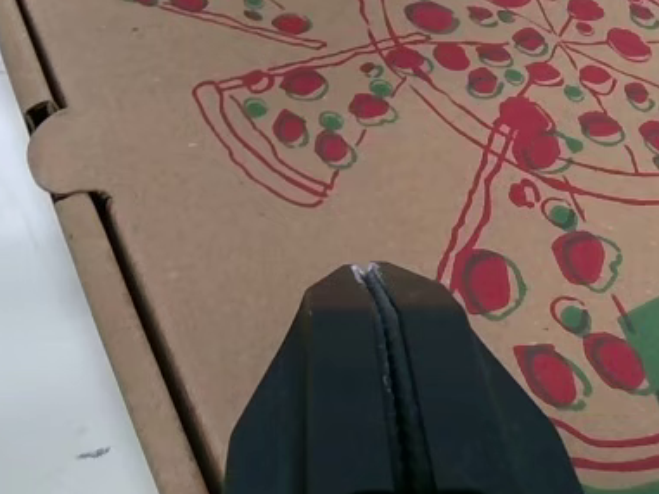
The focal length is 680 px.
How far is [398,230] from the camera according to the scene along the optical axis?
12.0 centimetres

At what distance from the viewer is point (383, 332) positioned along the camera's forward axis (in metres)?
0.074

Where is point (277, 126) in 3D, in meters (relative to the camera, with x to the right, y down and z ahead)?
(-0.010, -0.023, 0.129)

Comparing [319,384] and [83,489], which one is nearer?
[319,384]

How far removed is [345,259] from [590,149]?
60 mm

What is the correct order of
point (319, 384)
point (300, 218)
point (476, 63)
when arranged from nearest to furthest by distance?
1. point (319, 384)
2. point (300, 218)
3. point (476, 63)

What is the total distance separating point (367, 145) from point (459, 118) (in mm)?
22

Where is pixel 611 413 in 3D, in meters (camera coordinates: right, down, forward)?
(0.043, 0.026, 0.105)

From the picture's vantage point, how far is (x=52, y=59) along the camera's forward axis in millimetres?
131

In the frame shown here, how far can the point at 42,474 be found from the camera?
0.432 ft

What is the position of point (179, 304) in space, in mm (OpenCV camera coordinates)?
(-23, 9, 105)

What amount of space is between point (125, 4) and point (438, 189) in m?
0.077

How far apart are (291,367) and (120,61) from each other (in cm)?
8.6

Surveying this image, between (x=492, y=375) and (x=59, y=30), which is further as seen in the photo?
(x=59, y=30)

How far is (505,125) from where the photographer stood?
0.139 meters

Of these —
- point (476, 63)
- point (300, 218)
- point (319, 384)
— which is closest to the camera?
point (319, 384)

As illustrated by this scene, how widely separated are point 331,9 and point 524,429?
110 mm

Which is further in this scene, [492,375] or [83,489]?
[83,489]

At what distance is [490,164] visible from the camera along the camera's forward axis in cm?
13.2

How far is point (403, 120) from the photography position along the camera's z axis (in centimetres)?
13.5

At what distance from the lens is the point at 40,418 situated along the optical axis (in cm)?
13.6

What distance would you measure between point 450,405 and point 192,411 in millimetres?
45

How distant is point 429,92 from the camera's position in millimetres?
140
